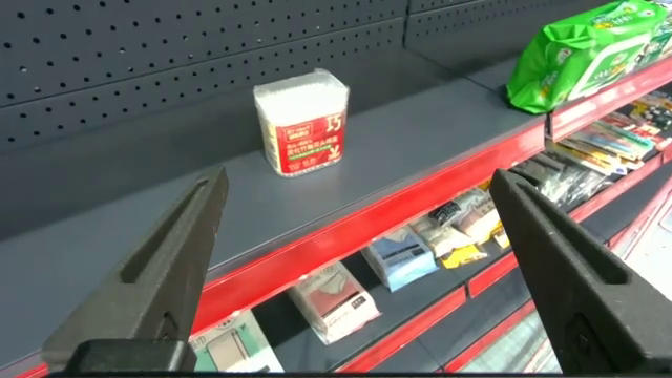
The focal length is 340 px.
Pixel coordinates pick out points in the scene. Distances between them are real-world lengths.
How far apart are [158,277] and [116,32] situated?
487 mm

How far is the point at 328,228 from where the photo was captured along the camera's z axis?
1.138ft

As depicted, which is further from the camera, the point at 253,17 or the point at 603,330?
the point at 253,17

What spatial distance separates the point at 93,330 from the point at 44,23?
1.636 feet

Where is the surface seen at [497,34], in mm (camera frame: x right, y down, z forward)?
(337, -327, 715)

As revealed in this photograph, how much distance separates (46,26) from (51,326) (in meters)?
0.349

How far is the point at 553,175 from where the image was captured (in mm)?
919

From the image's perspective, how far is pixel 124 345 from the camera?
66 millimetres

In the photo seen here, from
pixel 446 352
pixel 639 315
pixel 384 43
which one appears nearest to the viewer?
pixel 639 315

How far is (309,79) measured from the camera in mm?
372

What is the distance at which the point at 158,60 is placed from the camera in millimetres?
482

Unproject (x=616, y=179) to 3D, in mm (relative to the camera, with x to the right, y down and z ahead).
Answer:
(809, -37, 987)

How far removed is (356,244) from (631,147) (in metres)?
1.135

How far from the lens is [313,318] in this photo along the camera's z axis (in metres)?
0.685

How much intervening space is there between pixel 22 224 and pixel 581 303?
0.481 metres

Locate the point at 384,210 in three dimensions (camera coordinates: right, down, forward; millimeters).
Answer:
(54, 20, 372)

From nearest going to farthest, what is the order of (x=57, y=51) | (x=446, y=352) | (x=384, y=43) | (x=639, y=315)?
(x=639, y=315)
(x=57, y=51)
(x=384, y=43)
(x=446, y=352)

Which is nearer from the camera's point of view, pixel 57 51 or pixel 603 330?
pixel 603 330

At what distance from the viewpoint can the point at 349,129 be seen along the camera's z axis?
1.498 feet

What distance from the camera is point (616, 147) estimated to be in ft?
3.431

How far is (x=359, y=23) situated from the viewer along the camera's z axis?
608 mm

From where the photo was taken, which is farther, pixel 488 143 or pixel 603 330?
pixel 488 143

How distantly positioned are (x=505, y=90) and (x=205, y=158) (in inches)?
17.53
